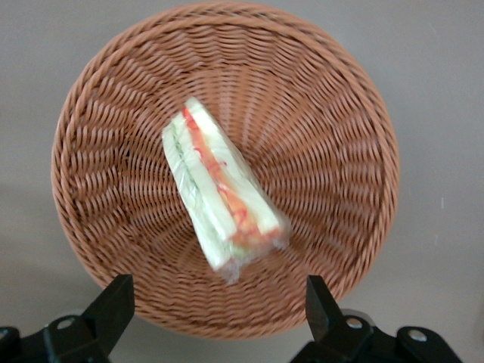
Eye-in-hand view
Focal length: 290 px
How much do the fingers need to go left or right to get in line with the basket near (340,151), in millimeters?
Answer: Right: 105mm.
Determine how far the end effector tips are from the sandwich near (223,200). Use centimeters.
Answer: Approx. 4.9cm.
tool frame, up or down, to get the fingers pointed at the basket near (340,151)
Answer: Up.
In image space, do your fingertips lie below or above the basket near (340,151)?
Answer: Below.
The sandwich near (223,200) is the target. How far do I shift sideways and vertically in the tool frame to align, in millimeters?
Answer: Left: 1mm, up: 39mm.
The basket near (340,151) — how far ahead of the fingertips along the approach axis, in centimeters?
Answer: Approx. 12.8cm.
